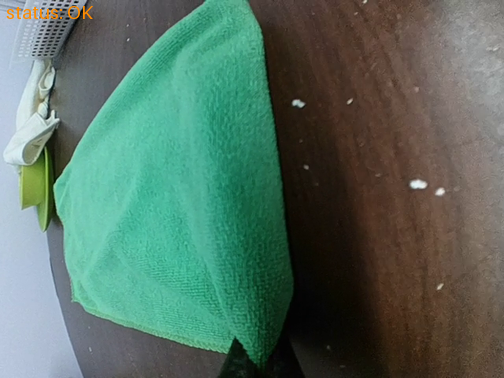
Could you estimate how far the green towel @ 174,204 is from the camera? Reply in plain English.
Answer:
I'd estimate 12 centimeters.
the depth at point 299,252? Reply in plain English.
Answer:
Approximately 9 centimeters.
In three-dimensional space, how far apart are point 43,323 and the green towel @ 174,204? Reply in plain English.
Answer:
About 50 centimeters apart.
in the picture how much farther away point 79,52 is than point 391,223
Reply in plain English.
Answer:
Around 21 centimeters, I think.
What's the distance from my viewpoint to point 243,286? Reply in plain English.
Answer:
I'd estimate 8 centimeters.
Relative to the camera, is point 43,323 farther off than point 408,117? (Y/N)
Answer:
Y
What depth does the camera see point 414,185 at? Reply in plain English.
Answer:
Roughly 7 centimeters from the viewpoint.
